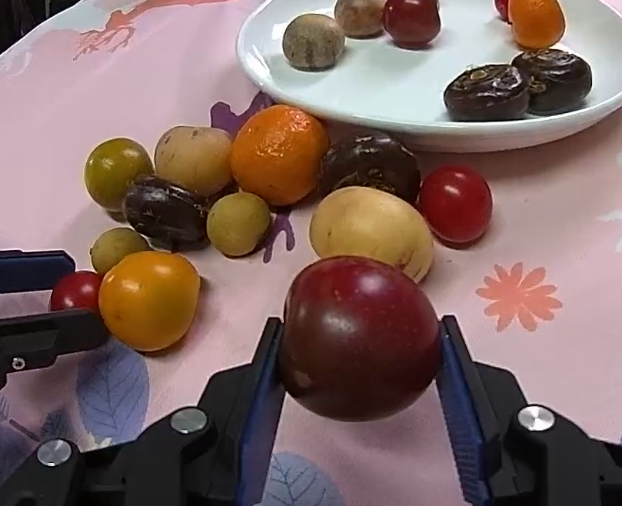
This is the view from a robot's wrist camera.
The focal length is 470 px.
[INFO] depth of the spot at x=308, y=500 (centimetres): 14.0
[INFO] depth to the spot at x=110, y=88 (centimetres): 33.5
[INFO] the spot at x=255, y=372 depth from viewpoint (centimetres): 9.6
